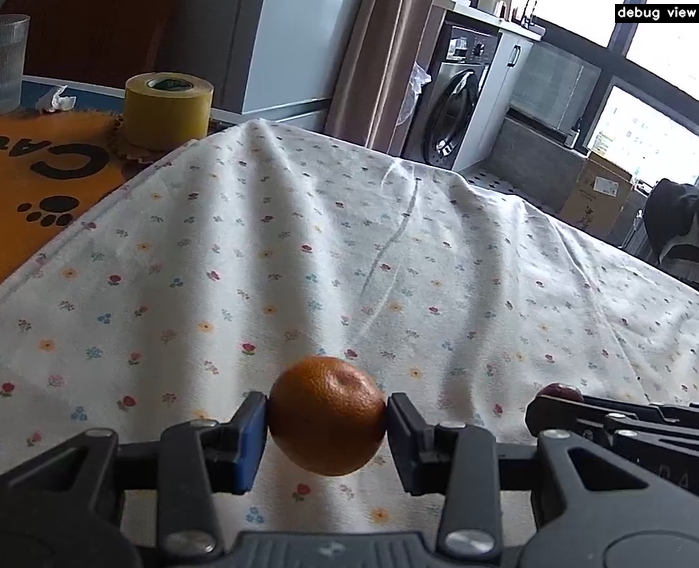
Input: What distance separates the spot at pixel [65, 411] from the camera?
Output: 17.0 centimetres
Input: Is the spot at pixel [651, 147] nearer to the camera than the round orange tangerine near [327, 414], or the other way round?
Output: the round orange tangerine near [327, 414]
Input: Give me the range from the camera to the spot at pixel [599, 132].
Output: 245.8 centimetres
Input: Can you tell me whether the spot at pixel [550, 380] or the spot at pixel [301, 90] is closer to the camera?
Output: the spot at pixel [550, 380]
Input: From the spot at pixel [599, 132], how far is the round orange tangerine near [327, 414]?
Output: 291.6 centimetres
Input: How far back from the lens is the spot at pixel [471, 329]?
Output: 29.0 centimetres
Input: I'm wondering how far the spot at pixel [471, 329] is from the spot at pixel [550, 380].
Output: 6.1 centimetres
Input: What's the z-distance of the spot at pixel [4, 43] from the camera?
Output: 33.2 centimetres
